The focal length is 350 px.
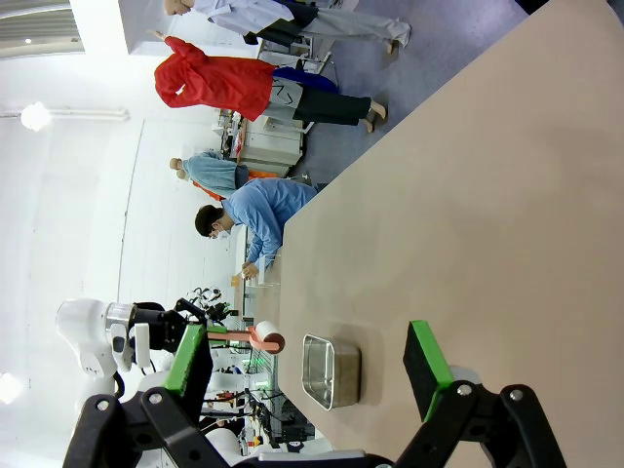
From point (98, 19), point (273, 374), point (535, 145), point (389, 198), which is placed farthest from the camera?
point (98, 19)

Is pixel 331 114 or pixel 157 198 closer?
pixel 331 114

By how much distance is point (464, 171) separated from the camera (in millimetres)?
390

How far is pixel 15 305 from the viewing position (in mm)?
3063

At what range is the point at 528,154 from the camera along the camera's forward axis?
295 mm

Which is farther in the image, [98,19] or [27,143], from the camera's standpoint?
[27,143]

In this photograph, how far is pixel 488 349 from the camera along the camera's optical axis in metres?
0.323

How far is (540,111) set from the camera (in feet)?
0.914

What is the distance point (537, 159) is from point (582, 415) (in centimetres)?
23.4

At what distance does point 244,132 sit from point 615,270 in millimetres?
3977

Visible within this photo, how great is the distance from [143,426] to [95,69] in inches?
163.45

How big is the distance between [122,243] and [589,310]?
13.944ft

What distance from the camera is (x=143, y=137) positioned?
12.987ft

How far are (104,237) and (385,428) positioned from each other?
405.1 cm

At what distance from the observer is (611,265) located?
202mm

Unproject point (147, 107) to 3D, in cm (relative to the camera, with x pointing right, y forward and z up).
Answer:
(-201.5, 379.2, 161.6)

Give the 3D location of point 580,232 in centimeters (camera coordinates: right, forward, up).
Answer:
(22.1, 23.5, 0.7)

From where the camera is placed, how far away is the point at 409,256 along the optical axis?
1.614 feet

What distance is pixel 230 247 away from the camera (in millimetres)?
4216

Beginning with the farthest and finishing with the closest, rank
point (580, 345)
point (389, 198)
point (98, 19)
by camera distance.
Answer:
point (98, 19) → point (389, 198) → point (580, 345)

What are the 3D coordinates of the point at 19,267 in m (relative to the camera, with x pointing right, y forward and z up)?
(-3.474, 3.148, -0.322)

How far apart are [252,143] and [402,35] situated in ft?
7.410

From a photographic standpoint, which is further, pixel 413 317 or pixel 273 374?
pixel 273 374
